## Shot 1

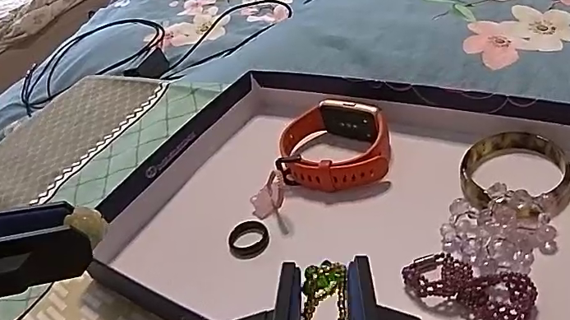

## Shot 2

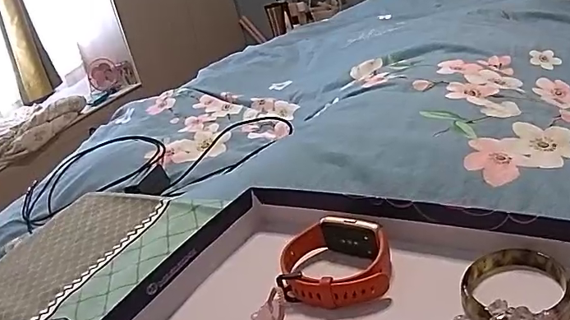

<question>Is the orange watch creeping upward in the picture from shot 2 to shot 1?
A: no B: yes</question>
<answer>B</answer>
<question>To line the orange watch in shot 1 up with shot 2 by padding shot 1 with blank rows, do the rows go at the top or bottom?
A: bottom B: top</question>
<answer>B</answer>
